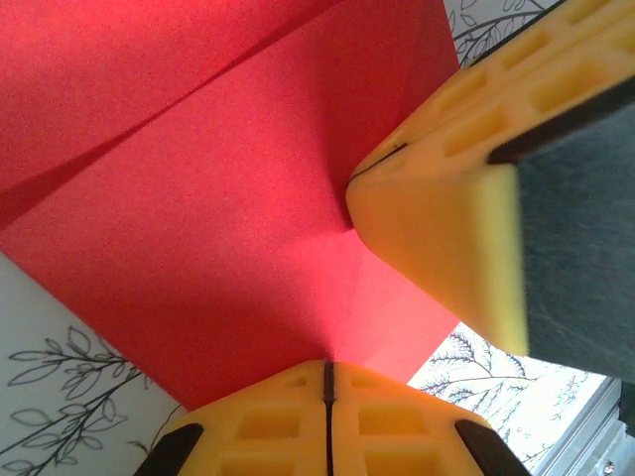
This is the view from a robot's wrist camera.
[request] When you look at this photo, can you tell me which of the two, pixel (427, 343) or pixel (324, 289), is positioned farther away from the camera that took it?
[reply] pixel (427, 343)
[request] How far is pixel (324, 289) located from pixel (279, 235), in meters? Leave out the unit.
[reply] 0.018
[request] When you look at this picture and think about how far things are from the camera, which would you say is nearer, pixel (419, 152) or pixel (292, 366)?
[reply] pixel (419, 152)
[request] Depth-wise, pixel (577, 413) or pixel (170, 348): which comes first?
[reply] pixel (170, 348)
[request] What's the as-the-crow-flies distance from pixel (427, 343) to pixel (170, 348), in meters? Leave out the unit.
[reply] 0.075
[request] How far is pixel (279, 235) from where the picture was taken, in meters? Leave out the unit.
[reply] 0.078
